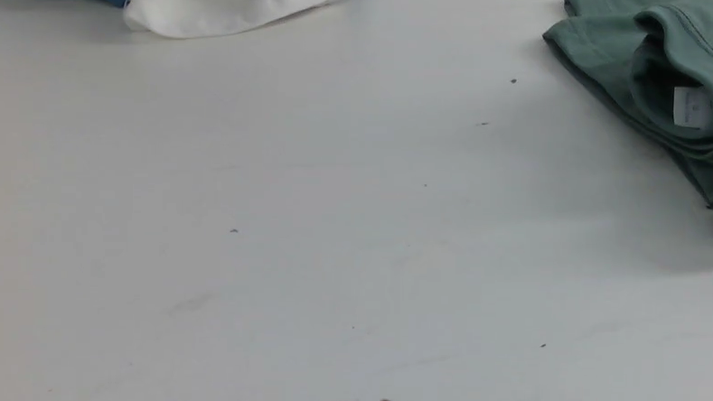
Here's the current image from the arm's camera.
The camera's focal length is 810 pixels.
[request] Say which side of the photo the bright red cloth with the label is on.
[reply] Right side, but it's green, not red.
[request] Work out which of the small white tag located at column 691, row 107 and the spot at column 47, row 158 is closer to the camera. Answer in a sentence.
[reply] The small white tag located at column 691, row 107 sits closer.
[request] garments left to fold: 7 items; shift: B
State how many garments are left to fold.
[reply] 7 items
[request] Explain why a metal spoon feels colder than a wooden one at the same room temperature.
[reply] Metal conducts heat away from your hand faster than wood does.
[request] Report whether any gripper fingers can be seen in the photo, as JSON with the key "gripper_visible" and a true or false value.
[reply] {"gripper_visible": false}
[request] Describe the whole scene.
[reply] A pale, mostly bare surface with a few dark specks and faint smudges fills the view. A folded green cloth with a small white label sits at the upper right, and part of a white cloth shows at the top left next to a bit of blue.
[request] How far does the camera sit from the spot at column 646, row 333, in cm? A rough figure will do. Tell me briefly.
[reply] Maybe 31cm.
